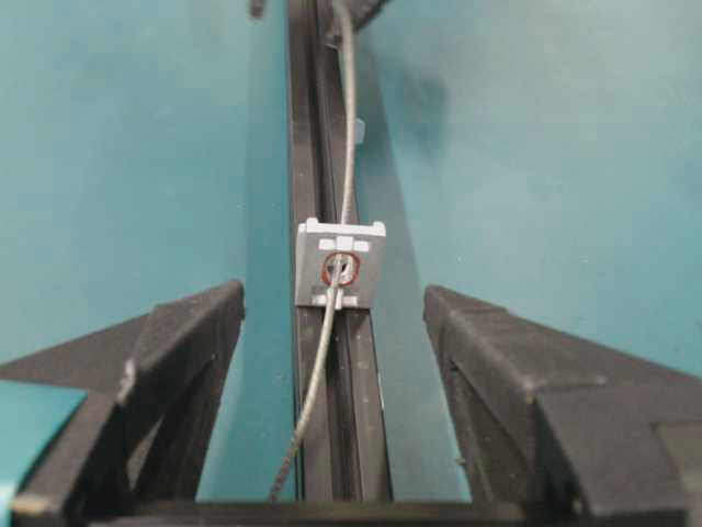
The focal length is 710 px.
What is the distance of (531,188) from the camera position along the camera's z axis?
0.298 m

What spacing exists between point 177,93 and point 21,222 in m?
0.099

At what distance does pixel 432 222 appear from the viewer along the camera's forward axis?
0.275 metres

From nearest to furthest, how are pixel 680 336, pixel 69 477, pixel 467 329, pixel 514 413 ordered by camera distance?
pixel 69 477 < pixel 514 413 < pixel 467 329 < pixel 680 336

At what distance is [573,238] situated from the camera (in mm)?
278

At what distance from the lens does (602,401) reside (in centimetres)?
7.8

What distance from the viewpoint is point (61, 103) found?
30.3 centimetres

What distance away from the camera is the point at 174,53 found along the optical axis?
13.45 inches

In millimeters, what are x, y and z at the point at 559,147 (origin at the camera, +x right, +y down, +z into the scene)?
(96, -57, 322)

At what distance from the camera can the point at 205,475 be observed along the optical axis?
0.192 m

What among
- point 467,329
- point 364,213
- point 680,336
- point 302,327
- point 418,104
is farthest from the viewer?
point 418,104

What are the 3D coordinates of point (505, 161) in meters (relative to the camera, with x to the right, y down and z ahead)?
(0.069, -0.048, 0.309)

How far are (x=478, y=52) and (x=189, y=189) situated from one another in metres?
0.187

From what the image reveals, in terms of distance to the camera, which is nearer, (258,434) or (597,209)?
(258,434)

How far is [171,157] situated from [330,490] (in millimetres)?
175

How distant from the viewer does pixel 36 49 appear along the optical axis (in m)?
0.330

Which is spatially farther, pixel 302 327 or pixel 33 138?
pixel 33 138

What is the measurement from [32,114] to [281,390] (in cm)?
17.1

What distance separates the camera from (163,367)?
0.313 feet

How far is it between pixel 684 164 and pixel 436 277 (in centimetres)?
14.9

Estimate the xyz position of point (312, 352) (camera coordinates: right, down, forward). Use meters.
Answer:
(-0.009, 0.020, 0.178)

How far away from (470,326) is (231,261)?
14.8 cm

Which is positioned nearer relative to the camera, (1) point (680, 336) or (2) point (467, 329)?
(2) point (467, 329)
